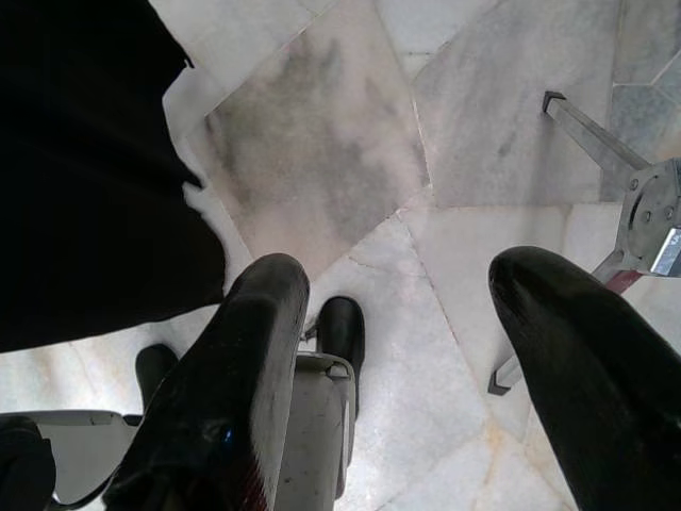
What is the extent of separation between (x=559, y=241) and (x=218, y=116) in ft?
1.72

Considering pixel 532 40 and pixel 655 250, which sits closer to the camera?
pixel 655 250

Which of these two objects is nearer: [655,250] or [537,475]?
[655,250]

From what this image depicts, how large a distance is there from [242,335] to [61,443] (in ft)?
1.31

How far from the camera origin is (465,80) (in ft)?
1.98

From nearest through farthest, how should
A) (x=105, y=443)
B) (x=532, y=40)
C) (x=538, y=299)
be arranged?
(x=538, y=299) → (x=105, y=443) → (x=532, y=40)

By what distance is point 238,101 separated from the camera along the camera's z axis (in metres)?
0.62

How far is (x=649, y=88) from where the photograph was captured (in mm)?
602

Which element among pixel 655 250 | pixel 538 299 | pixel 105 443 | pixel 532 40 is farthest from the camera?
pixel 532 40

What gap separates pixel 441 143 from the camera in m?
0.61

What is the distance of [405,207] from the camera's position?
61.3 centimetres

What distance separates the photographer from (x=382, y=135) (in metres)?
0.61

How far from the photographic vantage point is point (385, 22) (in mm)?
609

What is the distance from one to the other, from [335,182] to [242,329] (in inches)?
22.11

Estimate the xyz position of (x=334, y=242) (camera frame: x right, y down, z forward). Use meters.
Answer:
(-0.006, -0.012, 0.619)

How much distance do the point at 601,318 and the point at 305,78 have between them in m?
0.61

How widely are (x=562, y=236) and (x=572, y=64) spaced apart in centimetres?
24.2

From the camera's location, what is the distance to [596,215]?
612 millimetres

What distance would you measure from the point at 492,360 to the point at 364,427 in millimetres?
210

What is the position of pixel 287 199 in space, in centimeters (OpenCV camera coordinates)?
(-7.3, -7.3, 62.1)

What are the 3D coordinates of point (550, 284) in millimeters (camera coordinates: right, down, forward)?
(39, 6, 79)

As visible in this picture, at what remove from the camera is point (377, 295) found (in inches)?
24.37
